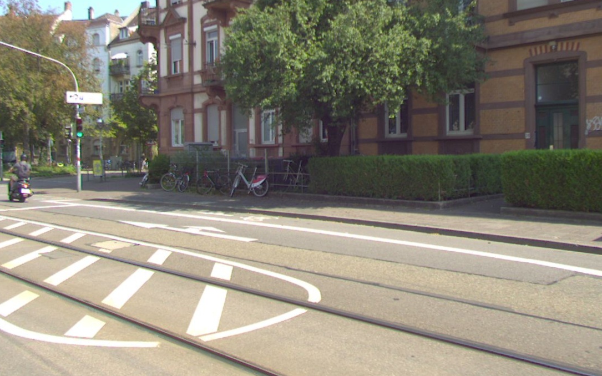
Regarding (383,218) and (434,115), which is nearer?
(383,218)

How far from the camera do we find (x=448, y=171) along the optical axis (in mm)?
12957

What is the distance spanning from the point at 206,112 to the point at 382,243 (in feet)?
64.8

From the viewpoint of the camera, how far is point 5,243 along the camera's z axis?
10.8 meters

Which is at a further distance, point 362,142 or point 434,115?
point 362,142

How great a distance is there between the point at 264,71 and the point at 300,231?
16.7ft

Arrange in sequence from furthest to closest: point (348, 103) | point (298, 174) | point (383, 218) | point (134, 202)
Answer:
point (134, 202) → point (298, 174) → point (348, 103) → point (383, 218)

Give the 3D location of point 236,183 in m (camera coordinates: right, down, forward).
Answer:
(-2.11, -0.15, 18.24)

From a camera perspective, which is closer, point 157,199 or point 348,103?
point 348,103

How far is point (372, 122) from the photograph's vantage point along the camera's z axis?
20.4m

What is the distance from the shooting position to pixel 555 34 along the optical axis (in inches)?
615

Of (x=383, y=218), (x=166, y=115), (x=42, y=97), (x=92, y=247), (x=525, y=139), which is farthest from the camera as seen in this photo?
(x=42, y=97)

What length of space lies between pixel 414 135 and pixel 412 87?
4.29 meters

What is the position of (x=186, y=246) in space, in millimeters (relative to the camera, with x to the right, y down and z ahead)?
(-2011, 990, 9871)

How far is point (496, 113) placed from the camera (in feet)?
56.0

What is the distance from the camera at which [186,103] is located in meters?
28.4

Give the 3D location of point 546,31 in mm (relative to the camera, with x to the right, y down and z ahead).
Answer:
(7198, -4441, 15784)

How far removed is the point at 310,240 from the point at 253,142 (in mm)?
15618

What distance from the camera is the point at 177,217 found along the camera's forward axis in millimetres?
14974

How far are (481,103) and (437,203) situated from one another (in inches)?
232

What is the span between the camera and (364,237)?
1027cm

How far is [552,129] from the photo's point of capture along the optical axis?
1616 centimetres

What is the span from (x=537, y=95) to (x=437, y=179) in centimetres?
596
